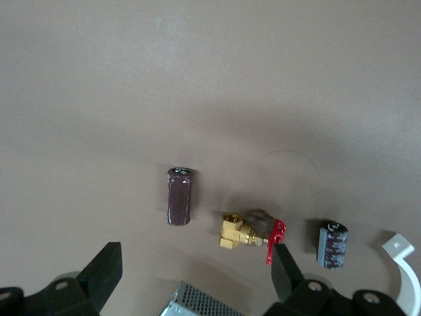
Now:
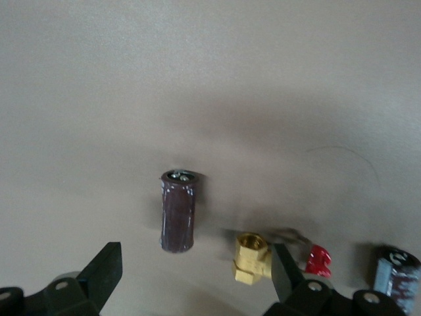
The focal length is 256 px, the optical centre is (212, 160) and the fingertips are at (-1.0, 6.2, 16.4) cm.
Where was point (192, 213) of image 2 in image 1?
[189, 199]
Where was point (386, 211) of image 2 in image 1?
[325, 195]
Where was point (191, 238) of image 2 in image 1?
[188, 217]
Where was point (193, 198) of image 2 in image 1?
[189, 186]
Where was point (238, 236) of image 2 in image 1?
[222, 214]
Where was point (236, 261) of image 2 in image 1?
[220, 232]
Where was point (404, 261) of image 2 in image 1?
[336, 229]
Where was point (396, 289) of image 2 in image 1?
[330, 248]
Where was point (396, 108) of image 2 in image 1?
[330, 124]
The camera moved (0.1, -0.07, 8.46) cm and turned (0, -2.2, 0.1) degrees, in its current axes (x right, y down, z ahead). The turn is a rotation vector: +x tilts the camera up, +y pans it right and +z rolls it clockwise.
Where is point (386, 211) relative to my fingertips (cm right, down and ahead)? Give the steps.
Match in image 1: (325, 195)
Lens distortion: small
With the camera's turn undone = (325, 195) rotated by (0, 2.2, -0.1) degrees = (337, 195)
Parallax in x = 337 - 386 = -49 px
Pixels from centre = 337 - 212 = 125 px
Depth = (focal length * move right - pixels from centre * move ahead) / parallax = (256 * 0.1 - 125 * 8.46) / (-49) = (25.6 - 1057.5) / (-49) = -1031.9 / (-49) = 21.1 cm
Right of the camera = (x - centre x) * depth / focal length = (386 - 212) * 21.1 / 256 = 14.3 cm
Down from the camera = (y - centre y) * depth / focal length = (211 - 160) * 21.1 / 256 = 4.2 cm
From the fingertips = (right, down, depth) - fingertips = (14.3, 4.2, 21.1) - (-1.0, 6.2, 16.4) = (15.3, -2.0, 4.7) cm
Between the fingers? no
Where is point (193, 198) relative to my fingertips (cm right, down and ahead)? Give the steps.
Match in image 1: (189, 186)
Lens distortion: small
With the camera's turn undone = (189, 186) rotated by (0, 2.2, -0.1) degrees = (199, 186)
Parallax in y = 186 - 198 = -12 px
Pixels from centre = 186 - 160 = 26 px
Depth = (focal length * move down - pixels from centre * move ahead) / parallax = (256 * (-0.07) - 26 * 8.46) / (-12) = (-17.92 - 219.96) / (-12) = -237.88 / (-12) = 19.8 cm
Right of the camera = (x - centre x) * depth / focal length = (193 - 212) * 19.8 / 256 = -1.5 cm
Down from the camera = (y - centre y) * depth / focal length = (198 - 160) * 19.8 / 256 = 2.9 cm
From the fingertips = (right, down, depth) - fingertips = (-1.5, 2.9, 19.8) - (-1.0, 6.2, 16.4) = (-0.5, -3.3, 3.4) cm
Between the fingers? no
